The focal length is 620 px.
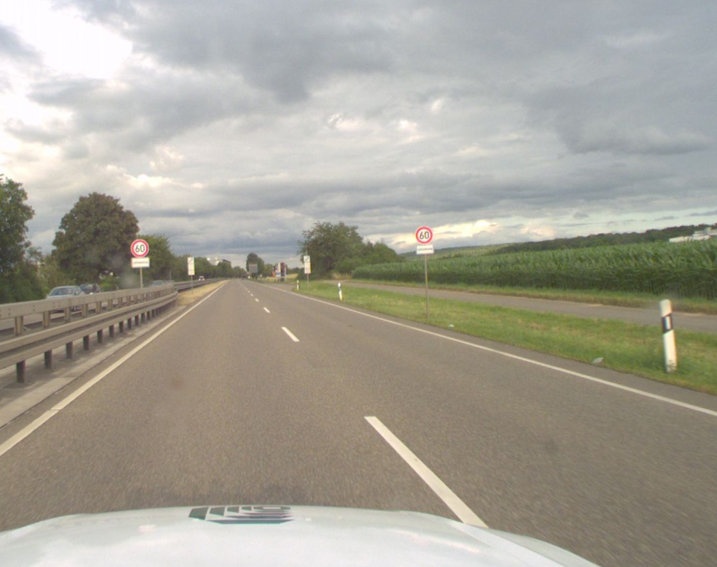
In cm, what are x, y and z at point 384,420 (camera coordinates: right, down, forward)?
(20, 140, 667)

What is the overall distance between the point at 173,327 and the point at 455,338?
8226mm

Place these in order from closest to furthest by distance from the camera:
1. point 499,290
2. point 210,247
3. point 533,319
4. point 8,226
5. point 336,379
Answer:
point 336,379
point 533,319
point 499,290
point 8,226
point 210,247

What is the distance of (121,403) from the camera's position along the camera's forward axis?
23.1ft

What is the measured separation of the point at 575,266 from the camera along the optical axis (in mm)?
29322

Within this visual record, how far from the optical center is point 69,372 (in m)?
9.38

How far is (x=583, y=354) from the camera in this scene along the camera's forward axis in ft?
38.5

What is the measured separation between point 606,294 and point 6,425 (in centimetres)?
2383

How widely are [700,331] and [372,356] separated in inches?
324

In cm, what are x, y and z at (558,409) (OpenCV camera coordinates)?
(203, 133, 730)

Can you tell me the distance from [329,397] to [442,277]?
39647 millimetres

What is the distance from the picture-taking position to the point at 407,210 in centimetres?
2197

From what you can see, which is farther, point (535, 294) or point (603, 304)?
point (535, 294)

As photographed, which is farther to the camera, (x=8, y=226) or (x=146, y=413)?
(x=8, y=226)

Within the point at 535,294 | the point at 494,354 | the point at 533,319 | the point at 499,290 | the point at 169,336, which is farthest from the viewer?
the point at 499,290

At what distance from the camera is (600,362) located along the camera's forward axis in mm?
10815

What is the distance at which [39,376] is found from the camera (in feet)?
29.4

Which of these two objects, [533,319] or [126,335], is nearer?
[126,335]

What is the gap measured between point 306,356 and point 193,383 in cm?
344

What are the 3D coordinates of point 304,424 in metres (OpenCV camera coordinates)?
(-0.60, 1.41, 6.34)

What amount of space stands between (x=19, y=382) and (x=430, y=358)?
6.84 m

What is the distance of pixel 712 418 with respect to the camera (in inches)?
276

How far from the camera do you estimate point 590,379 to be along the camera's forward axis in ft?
30.4
